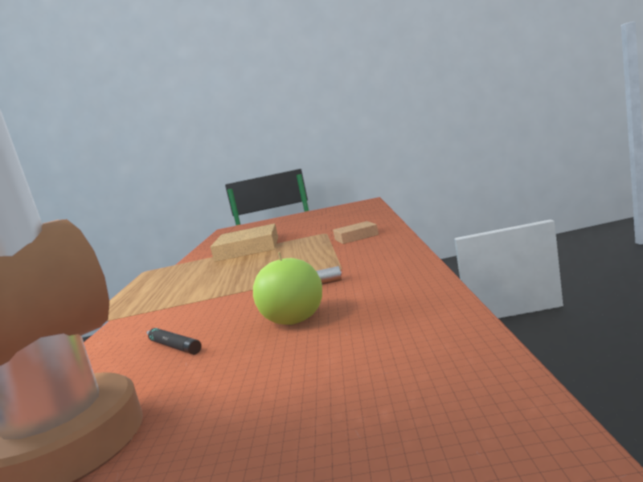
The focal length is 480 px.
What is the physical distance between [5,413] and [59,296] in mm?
92

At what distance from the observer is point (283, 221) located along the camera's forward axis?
1330mm

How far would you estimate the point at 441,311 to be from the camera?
0.50m

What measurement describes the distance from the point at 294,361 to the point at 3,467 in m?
0.23

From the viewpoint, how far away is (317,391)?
15.45 inches

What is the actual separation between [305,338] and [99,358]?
0.26 meters

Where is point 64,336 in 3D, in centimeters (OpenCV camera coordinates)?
(-19.2, 7.2, 35.6)

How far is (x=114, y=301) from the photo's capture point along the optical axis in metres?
0.82

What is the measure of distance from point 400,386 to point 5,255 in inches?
11.88

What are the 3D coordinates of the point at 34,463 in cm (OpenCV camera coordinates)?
(-19.3, 15.0, 32.1)

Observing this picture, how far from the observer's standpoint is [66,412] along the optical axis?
1.158ft

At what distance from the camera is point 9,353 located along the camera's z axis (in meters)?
0.33

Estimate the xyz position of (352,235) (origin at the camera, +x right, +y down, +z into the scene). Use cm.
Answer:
(5.8, -1.0, 90.2)

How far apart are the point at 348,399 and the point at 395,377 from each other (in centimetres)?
4.6

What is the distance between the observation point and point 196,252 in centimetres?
112.7

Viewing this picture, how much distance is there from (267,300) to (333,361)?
0.12 m

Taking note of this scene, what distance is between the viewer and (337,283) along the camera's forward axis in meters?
0.67

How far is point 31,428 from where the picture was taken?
13.50 inches
